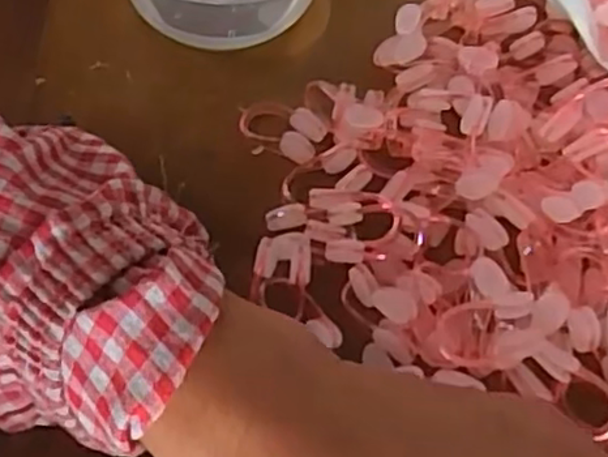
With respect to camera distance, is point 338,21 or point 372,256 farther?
point 338,21

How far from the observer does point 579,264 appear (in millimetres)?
319

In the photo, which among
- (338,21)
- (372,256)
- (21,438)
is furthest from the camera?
(338,21)

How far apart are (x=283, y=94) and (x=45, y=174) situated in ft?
0.416

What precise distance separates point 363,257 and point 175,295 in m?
0.102

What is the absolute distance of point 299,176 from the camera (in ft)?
1.088

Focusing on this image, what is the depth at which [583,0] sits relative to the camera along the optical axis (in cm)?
33.3

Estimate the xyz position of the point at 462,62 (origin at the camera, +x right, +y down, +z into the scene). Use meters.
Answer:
(0.069, -0.075, 0.350)

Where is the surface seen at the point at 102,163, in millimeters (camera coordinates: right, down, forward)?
(-76, -24, 280)

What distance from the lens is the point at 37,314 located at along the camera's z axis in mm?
224

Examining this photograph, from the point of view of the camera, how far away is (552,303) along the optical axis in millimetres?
298

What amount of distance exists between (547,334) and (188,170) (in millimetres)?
151

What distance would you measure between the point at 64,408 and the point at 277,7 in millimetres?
204

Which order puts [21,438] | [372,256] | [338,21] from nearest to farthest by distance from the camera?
1. [21,438]
2. [372,256]
3. [338,21]

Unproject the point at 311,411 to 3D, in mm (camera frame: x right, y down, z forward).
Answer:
(0, 46, 208)

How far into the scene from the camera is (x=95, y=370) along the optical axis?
0.717 ft

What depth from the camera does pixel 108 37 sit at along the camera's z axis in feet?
1.130

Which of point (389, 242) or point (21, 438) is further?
point (389, 242)

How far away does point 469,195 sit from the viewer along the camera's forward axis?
31.1cm

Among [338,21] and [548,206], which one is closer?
[548,206]

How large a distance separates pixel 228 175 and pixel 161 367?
13.1 centimetres

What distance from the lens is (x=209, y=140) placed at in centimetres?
33.7

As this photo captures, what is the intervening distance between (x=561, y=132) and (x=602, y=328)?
76 millimetres
